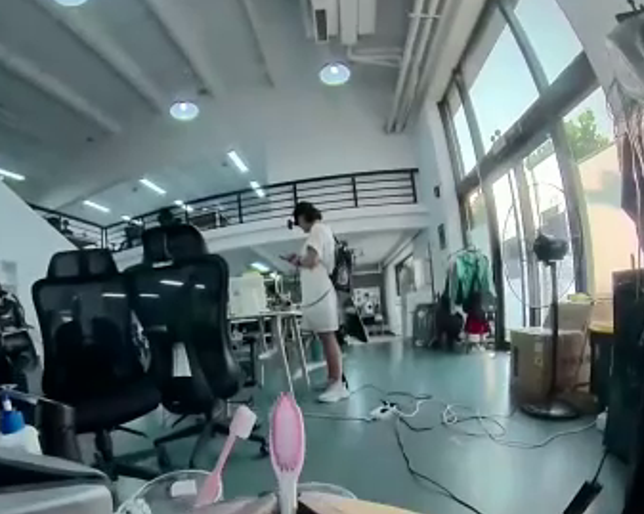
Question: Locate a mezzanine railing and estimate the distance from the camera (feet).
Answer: (264, 201), 22.0 ft

